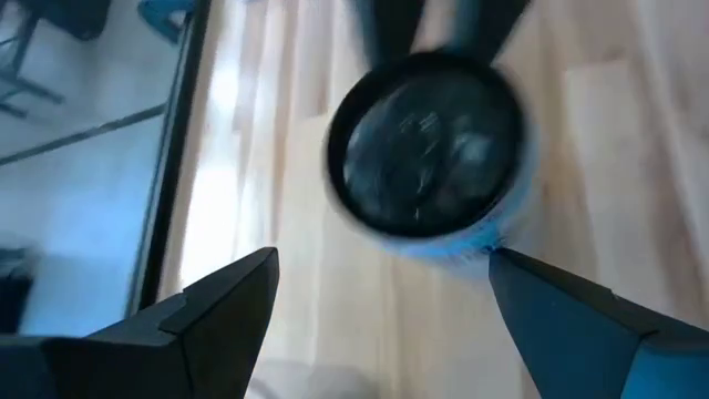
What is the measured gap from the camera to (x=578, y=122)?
22.1 centimetres

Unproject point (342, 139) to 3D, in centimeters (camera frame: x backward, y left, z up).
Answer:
(-10.4, 0.4, 1.8)

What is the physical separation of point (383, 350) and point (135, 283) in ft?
0.82

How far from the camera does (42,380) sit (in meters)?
0.04

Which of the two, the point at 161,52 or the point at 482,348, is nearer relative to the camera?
the point at 482,348

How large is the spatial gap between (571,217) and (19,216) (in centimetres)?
356.5

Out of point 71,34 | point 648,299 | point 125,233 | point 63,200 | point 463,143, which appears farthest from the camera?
point 71,34

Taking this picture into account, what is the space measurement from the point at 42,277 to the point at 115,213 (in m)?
0.71

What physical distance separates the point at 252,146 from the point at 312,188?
0.09 m

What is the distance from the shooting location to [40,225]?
246.5 cm

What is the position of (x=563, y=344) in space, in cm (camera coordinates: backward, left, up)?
(-7.5, -4.4, -3.0)

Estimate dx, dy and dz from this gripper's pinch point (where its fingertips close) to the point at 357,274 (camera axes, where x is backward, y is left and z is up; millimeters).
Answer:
(-150, 10, -33)

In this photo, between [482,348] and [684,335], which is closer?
[684,335]

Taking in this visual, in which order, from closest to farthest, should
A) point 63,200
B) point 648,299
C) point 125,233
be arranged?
point 648,299, point 125,233, point 63,200

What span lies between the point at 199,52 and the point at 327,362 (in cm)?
38.5

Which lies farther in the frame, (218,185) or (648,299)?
(218,185)

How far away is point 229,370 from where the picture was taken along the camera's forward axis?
0.08 metres

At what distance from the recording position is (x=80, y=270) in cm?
209.6

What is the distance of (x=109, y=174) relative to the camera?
2.29 m

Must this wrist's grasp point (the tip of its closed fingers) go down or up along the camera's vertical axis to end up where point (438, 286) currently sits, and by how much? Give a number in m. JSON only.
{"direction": "down", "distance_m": 0.035}

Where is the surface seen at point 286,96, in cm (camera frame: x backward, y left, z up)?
(-34.6, 6.8, 10.2)

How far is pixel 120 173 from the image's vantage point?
2.23m

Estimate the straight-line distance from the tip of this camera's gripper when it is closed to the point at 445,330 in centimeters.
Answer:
13.6

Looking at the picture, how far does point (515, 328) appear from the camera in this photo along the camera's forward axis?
94 millimetres

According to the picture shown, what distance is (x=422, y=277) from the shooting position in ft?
0.78

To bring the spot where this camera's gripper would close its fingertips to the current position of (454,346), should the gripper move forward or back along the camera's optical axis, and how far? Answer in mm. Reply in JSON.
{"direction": "forward", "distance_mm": 108}

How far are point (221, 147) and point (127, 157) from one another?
229.9 centimetres
